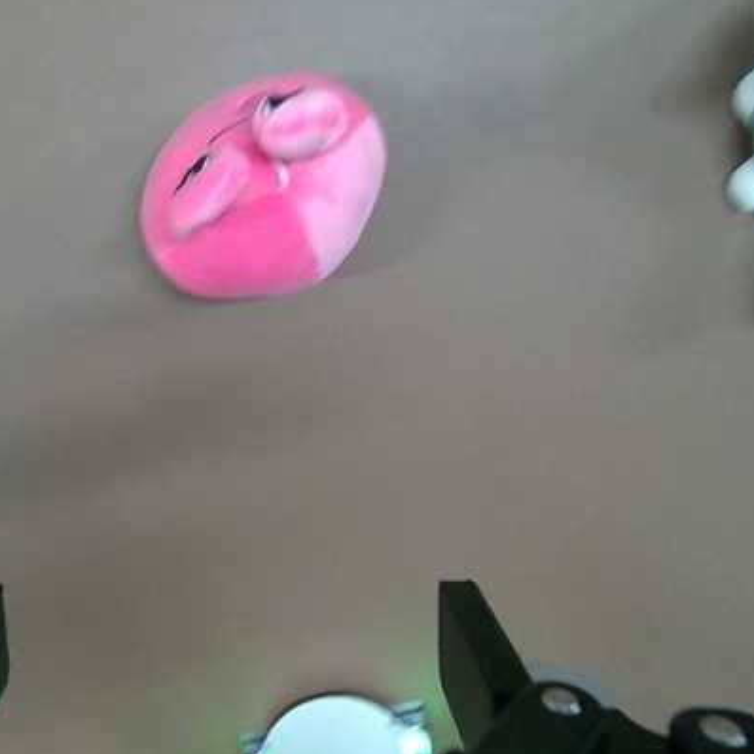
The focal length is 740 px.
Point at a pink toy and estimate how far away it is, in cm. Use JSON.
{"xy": [264, 182], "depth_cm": 45.8}
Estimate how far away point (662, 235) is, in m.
0.621
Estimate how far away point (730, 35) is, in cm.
58.3
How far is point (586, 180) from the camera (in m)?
0.610
